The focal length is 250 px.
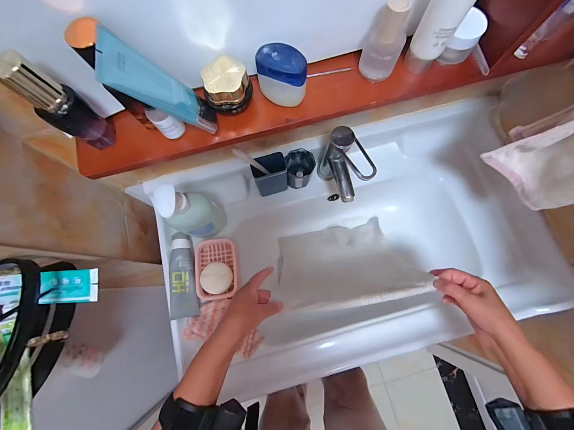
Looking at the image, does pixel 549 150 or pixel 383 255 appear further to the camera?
pixel 383 255

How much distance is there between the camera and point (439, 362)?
3.890ft

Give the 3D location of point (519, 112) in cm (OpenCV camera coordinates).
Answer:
(48.3, -21.2, 52.4)

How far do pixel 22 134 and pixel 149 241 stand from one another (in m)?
0.29

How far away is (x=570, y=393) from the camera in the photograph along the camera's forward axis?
28.7 centimetres

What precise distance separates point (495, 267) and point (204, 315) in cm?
62.7

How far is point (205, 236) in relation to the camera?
0.54 meters

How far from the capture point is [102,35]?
209mm

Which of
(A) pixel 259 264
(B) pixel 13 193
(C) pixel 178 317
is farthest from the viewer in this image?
(A) pixel 259 264

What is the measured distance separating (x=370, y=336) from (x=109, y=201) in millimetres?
597

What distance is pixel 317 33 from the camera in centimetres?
28.7

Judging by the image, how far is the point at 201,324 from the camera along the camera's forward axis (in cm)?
49.8

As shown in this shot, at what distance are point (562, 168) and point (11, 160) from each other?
2.483 ft

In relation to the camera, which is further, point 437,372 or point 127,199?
point 437,372

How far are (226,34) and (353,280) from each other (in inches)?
20.20

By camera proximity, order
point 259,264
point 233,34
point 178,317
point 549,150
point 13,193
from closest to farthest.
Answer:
point 233,34 → point 13,193 → point 549,150 → point 178,317 → point 259,264

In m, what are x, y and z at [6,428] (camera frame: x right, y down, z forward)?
(-0.347, 0.264, 0.312)

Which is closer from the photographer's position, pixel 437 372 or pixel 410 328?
pixel 410 328

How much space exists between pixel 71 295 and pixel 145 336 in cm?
51.0

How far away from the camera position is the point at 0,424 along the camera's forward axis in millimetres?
310

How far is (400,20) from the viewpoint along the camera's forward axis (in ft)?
0.87

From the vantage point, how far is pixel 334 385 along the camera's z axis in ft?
2.41

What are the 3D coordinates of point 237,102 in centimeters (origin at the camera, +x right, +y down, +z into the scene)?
(-5.8, -13.3, 29.7)
